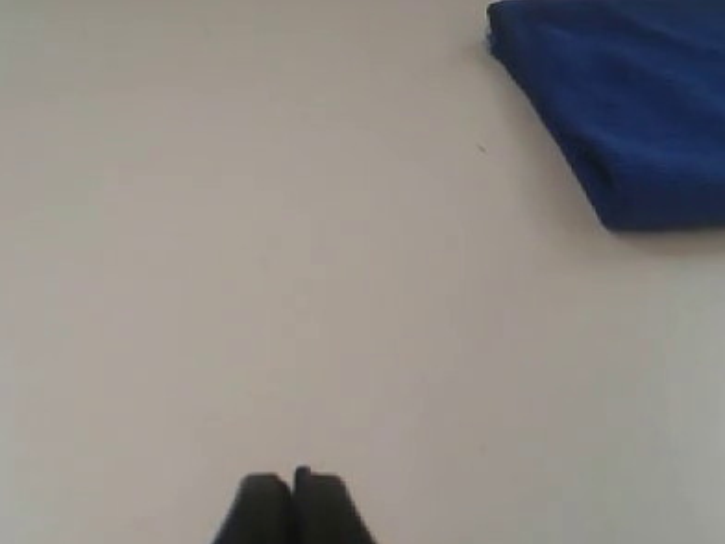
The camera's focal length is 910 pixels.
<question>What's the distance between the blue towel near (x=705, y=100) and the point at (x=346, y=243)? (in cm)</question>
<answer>18.0</answer>
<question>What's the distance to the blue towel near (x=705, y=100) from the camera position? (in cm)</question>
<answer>42.6</answer>
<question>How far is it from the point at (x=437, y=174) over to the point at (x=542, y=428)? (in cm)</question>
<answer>14.2</answer>
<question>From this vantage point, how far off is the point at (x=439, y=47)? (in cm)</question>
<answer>49.4</answer>
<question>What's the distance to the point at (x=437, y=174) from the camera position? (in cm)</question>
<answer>40.4</answer>
